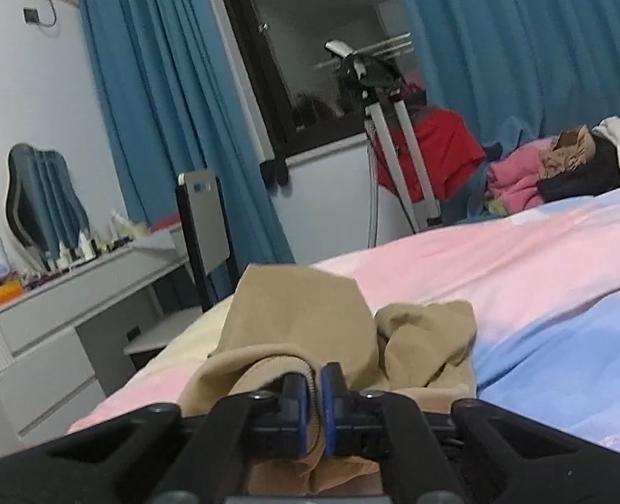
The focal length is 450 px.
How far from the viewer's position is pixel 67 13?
5.888 ft

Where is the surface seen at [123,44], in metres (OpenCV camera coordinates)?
(-0.884, -0.996, 1.858)

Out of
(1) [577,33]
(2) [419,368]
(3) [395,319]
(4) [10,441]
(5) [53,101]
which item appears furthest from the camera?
(5) [53,101]

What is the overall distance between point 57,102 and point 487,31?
177.7 centimetres

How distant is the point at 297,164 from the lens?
1.868 metres

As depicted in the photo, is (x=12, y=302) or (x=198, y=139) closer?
(x=12, y=302)

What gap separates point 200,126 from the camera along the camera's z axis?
1835mm

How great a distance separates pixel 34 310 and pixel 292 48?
150.7cm

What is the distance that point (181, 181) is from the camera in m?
1.374

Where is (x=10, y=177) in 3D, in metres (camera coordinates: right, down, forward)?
(-1.122, -0.288, 1.410)

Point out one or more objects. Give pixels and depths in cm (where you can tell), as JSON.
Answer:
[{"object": "chair", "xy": [204, 235], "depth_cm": 147.9}, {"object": "sweatshirt", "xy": [302, 314]}, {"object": "white dresser", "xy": [46, 339], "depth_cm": 112.2}, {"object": "tripod", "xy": [387, 132], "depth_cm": 116.9}]

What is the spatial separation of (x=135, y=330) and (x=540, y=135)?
73.26 inches

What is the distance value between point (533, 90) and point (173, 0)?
152.5 cm

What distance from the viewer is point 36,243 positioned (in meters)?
1.474

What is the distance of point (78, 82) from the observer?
1.840m

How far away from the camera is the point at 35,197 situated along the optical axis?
1495mm

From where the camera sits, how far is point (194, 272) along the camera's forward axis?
1.423m

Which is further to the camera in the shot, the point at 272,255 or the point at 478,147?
the point at 272,255
